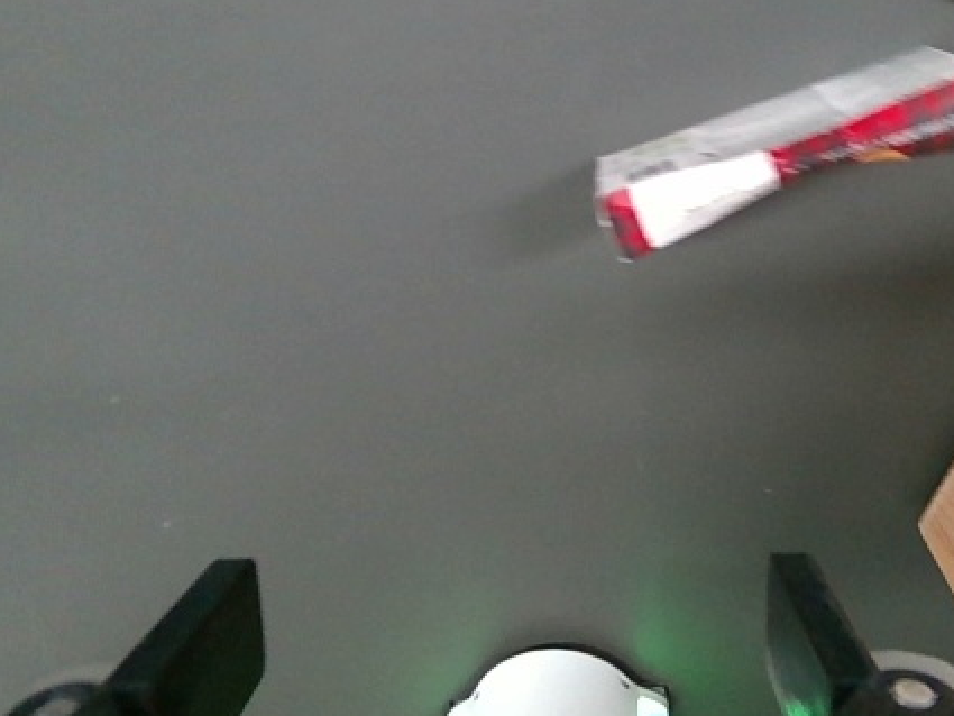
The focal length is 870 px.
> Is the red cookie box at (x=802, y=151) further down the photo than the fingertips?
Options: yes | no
no
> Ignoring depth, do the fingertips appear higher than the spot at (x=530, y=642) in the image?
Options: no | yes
yes
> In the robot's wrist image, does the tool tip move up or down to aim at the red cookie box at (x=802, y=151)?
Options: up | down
up
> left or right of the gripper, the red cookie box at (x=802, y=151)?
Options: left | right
right
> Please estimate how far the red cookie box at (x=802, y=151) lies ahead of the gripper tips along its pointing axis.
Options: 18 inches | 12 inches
12 inches
